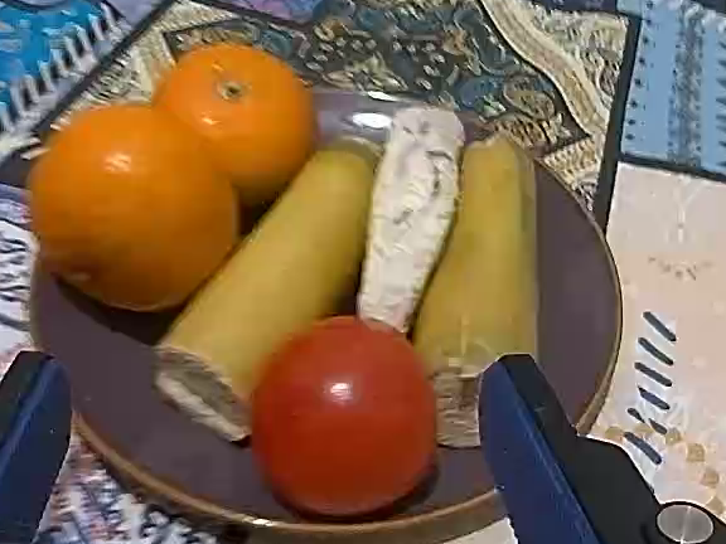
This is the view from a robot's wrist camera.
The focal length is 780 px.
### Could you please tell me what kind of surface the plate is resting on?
A colourful patterned cloth

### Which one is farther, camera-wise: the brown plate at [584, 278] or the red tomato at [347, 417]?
the brown plate

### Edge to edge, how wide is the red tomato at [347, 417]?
0.045m

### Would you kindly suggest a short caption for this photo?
Assorted produce on a plate

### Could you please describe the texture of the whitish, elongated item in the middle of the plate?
It has a rough, uneven surface with darker creases and marks.

